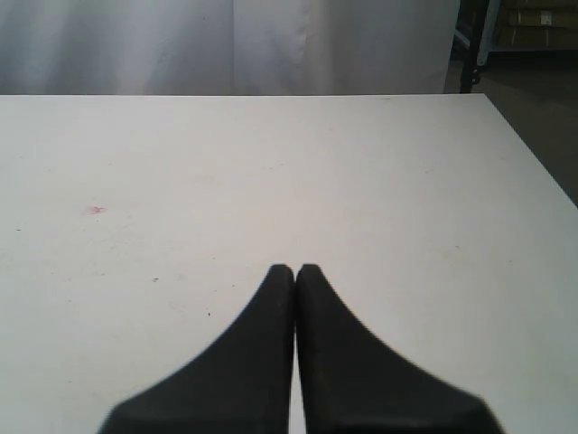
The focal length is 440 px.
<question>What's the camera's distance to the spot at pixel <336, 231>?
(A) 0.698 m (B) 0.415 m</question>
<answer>(B)</answer>
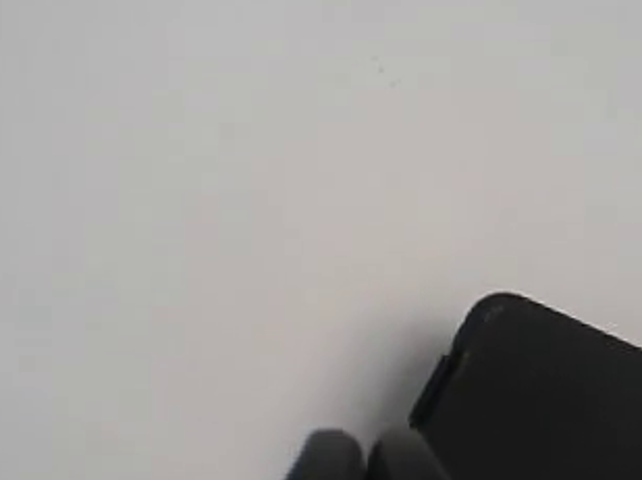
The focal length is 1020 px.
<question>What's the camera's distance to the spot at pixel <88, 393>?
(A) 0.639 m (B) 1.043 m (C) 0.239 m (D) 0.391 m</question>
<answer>(D)</answer>
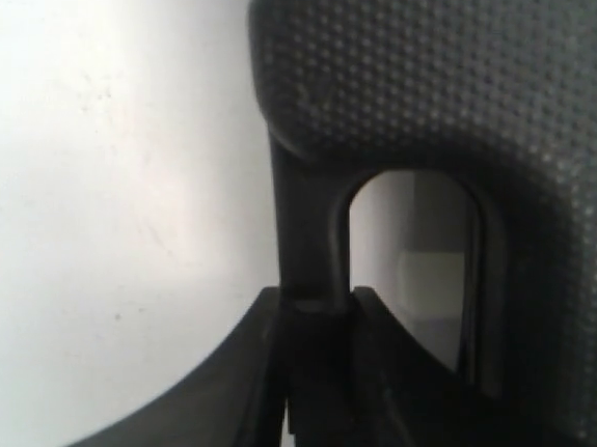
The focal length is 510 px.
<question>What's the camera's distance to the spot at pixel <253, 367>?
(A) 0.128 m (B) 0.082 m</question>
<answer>(B)</answer>
